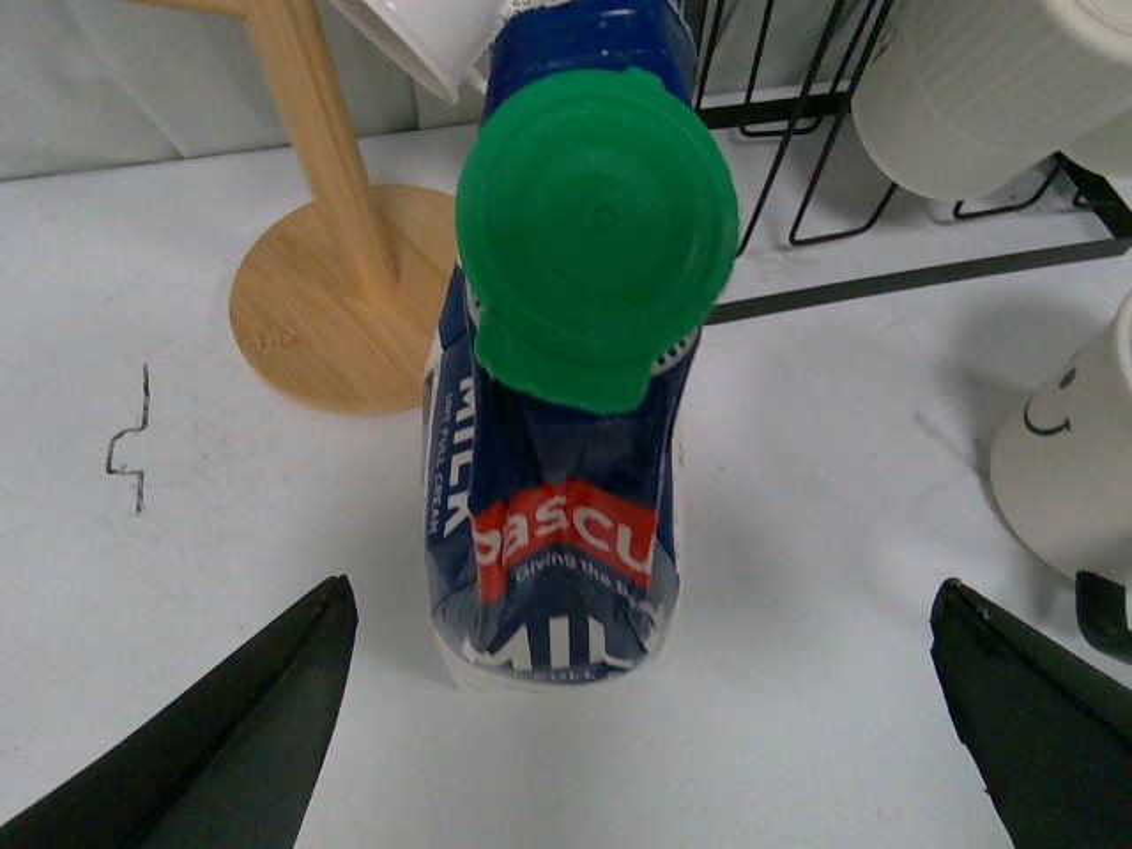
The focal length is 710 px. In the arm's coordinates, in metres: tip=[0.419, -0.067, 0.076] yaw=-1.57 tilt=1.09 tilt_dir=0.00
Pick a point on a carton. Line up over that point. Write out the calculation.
Carton: at (566, 460)
Going straight down, the gripper lands at: (626, 590)
Gap right in the image ≈ -0.009 m
Gap up in the image ≈ 0.009 m
Image right, in the arm's axes = (cos(yaw), sin(yaw)) = (cos(-1.57), sin(-1.57)) = (0.001, -1.000)
Image up, in the arm's axes = (-sin(yaw), cos(yaw)) = (1.000, 0.001)
Move = gap right · image right + gap up · image up = -0.009 · (0.001, -1.000) + 0.009 · (1.000, 0.001) = (0.009, 0.009) m
Goal = tip + move = (0.419, -0.067) + (0.009, 0.009) = (0.428, -0.058) m
Length of the move = √(0.009² + 0.009²) = 0.013 m
Lined up before moving (within 0.02 m)? 0.013 < 0.02, so yes
